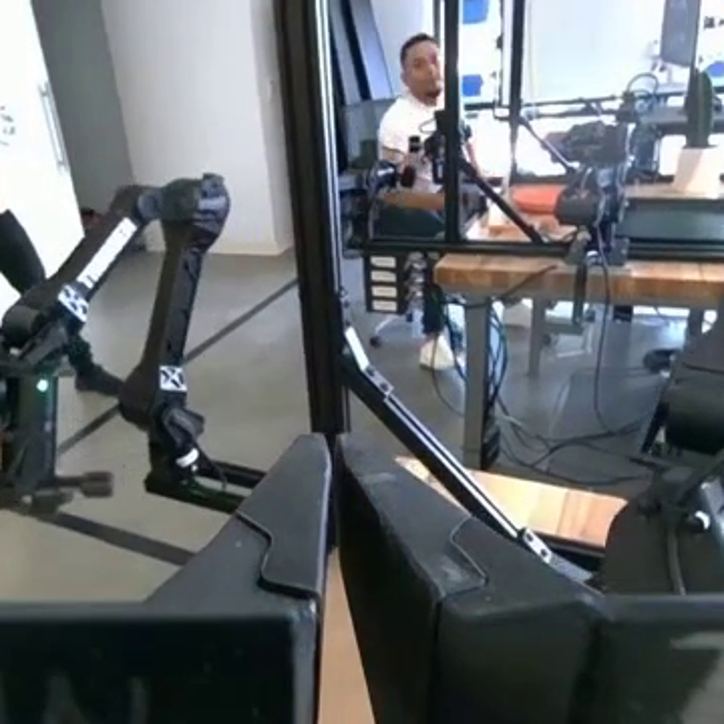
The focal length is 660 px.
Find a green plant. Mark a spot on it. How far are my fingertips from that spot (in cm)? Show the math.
Where the fingertips would meet: at (341, 472), depth ≈ 10.9 cm
Green plant: at (700, 99), depth ≈ 212.1 cm
Forward = object depth − fingertip depth = 212.1 − 10.9 = 201.2 cm
Right of the fingertips ≈ 137.2 cm
Down from the fingertips ≈ -87.1 cm
Distance = √(forward² + right² + down²) = √(201.2² + 137.2² + (-87.1)²) = 258.6 cm
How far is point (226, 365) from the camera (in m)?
3.565
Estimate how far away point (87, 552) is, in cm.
223.6
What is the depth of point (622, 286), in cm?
158.4
